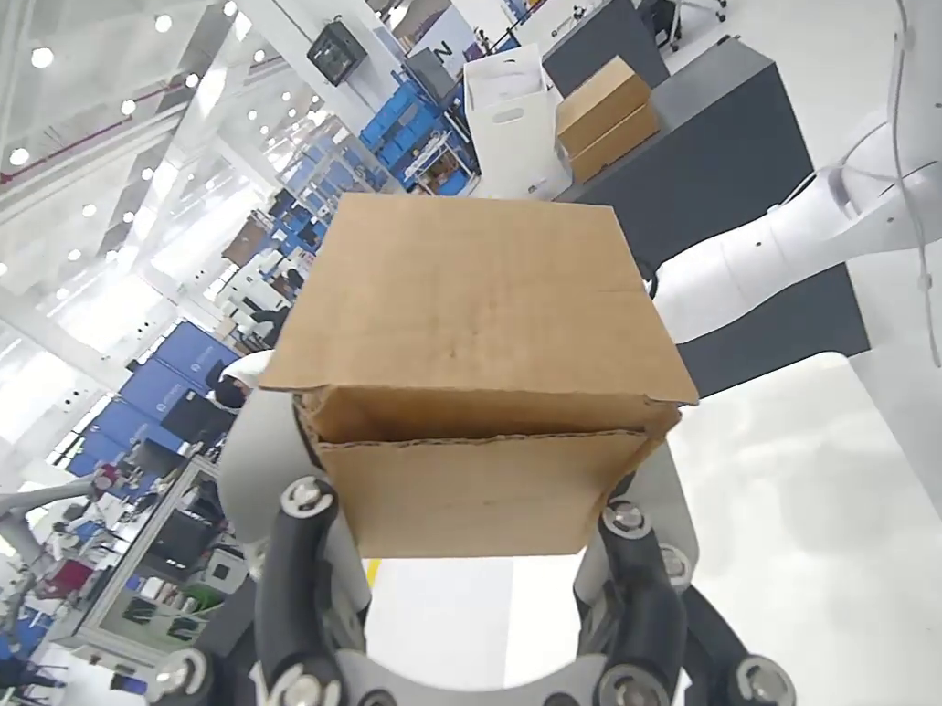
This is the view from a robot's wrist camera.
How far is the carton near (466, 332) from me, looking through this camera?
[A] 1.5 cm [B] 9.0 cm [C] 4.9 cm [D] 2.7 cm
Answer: [B] 9.0 cm
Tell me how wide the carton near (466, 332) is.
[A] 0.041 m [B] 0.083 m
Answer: [B] 0.083 m
